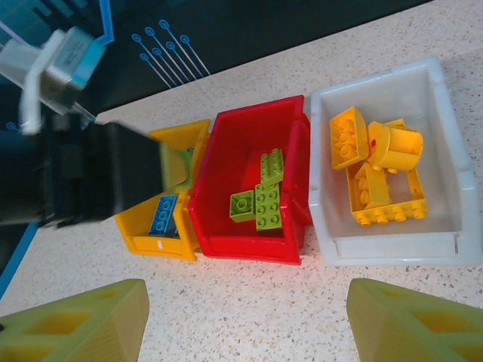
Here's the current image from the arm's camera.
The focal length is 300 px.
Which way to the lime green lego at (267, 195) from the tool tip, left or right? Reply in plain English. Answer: Measured against the claw, the lime green lego at (267, 195) lies right.
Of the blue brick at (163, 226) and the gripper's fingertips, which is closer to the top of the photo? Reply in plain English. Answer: The blue brick at (163, 226) is closer to the top edge than the gripper's fingertips.
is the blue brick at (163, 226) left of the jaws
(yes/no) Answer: yes
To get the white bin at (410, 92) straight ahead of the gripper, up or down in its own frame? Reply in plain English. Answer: To aim directly at the white bin at (410, 92), the end effector must shift, in its own frame, up.
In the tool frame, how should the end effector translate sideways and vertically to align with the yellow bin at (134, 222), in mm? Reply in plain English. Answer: The in-plane displacement from the gripper axis to the yellow bin at (134, 222) amounts to 154 millimetres to the left and 158 millimetres down.
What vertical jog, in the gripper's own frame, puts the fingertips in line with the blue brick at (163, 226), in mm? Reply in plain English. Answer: The up/down offset of the blue brick at (163, 226) from the tool axis, in the tool frame, is 165 millimetres down.
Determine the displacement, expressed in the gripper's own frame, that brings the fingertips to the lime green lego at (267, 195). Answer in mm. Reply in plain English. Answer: In the end effector's frame, the offset from the fingertips to the lime green lego at (267, 195) is 27 millimetres to the right, 98 millimetres down and 245 millimetres forward.
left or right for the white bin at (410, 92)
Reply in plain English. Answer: To grasp the white bin at (410, 92), the jaws have to slide right.
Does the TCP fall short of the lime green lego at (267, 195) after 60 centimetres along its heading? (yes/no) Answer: no
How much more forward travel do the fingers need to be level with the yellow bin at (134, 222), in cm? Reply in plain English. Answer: The remaining forward travel before the fingers are even with the yellow bin at (134, 222) is 27.8 centimetres.
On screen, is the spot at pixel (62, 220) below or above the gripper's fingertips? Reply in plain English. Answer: The spot at pixel (62, 220) appears above the gripper's fingertips in the shot.
